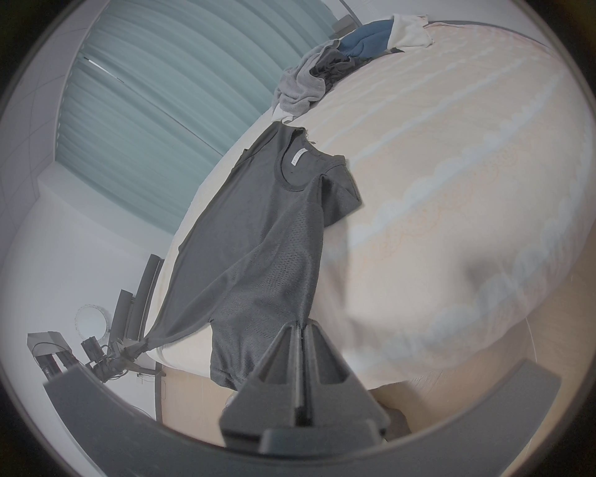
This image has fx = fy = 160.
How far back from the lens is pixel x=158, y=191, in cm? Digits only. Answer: 161.9
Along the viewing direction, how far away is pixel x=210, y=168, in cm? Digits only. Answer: 154.6
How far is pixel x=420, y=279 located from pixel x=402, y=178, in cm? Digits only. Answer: 7.6
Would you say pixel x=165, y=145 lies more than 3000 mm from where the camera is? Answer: no
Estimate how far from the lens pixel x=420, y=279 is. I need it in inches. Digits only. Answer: 2.9
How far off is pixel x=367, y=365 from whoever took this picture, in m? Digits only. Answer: 0.075
